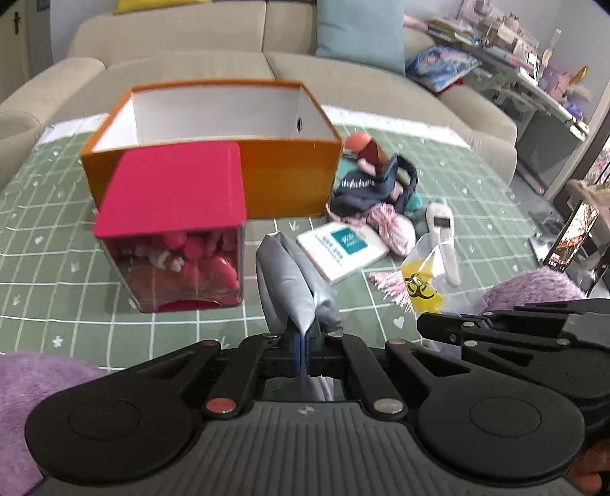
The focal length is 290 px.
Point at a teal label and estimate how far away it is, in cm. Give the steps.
Pixel: (346, 236)
Endpoints: (340, 230), (359, 251)
Apparent span = √((359 − 340)² + (251 − 230)²) = 28 px
Actual span ≈ 3.5 cm
Depth = focal length × actual span ÷ apparent span = 290 × 3.5 ÷ 28 = 36.2 cm
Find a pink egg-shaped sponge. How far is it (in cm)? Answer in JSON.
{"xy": [358, 140], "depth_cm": 45.9}
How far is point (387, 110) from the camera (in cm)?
73.2
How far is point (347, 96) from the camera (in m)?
0.732
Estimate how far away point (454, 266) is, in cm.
36.5
